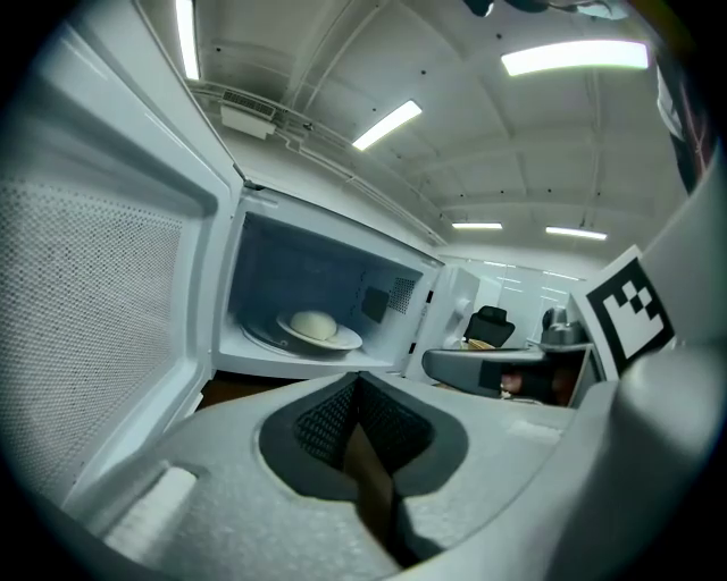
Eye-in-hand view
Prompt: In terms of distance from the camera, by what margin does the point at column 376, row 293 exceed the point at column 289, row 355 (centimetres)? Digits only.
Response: 17.6

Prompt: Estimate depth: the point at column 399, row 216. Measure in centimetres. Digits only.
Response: 431.1

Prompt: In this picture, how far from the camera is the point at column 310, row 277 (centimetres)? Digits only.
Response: 46.9

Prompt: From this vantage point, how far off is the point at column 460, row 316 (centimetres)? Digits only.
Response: 29.6

